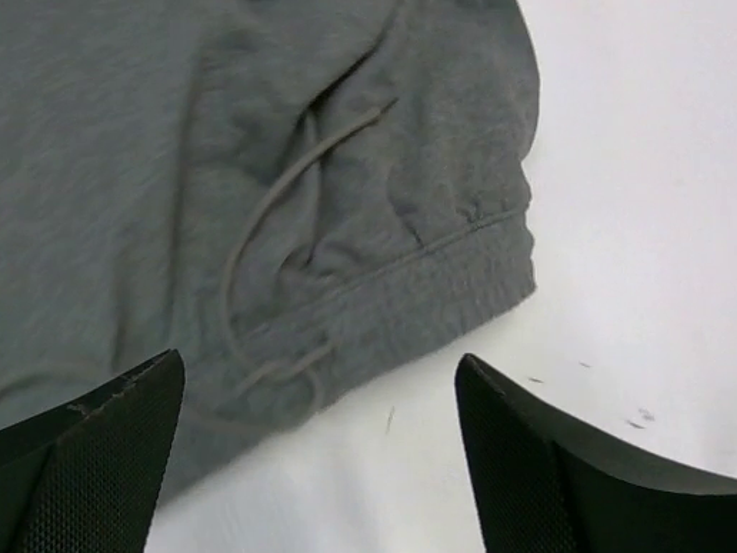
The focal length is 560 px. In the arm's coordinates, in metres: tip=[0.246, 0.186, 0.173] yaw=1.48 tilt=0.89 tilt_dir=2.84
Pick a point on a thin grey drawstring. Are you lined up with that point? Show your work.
Thin grey drawstring: pixel (276, 192)
Spot straight below the gripper: (265, 329)
Offset right in the image ≈ 0.005 m
Offset up in the image ≈ 0.067 m
Image right, in the arm's axes = (cos(yaw), sin(yaw)) = (cos(1.48), sin(1.48)) = (0.091, 0.996)
Image up, in the arm's axes = (-sin(yaw), cos(yaw)) = (-0.996, 0.091)
Move = offset right · image right + offset up · image up = 0.005 · (0.091, 0.996) + 0.067 · (-0.996, 0.091) = (-0.066, 0.011) m
New position = tip + move = (0.246, 0.186) + (-0.066, 0.011) = (0.180, 0.197) m
Length of the move = √((-0.066)² + 0.011²) = 0.067 m
Lined up (within 0.02 m)? 0.067 ≥ 0.02, so no
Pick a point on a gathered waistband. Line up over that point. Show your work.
Gathered waistband: pixel (442, 276)
Spot straight below the gripper: (265, 329)
Offset right in the image ≈ 0.088 m
Offset up in the image ≈ 0.026 m
Image right, in the arm's axes = (cos(yaw), sin(yaw)) = (cos(1.48), sin(1.48)) = (0.091, 0.996)
Image up, in the arm's axes = (-sin(yaw), cos(yaw)) = (-0.996, 0.091)
Move = offset right · image right + offset up · image up = 0.088 · (0.091, 0.996) + 0.026 · (-0.996, 0.091) = (-0.018, 0.090) m
New position = tip + move = (0.246, 0.186) + (-0.018, 0.090) = (0.228, 0.276) m
Length of the move = √((-0.018)² + 0.090²) = 0.092 m
Lined up already (within 0.02 m)? 0.092 ≥ 0.02, so no
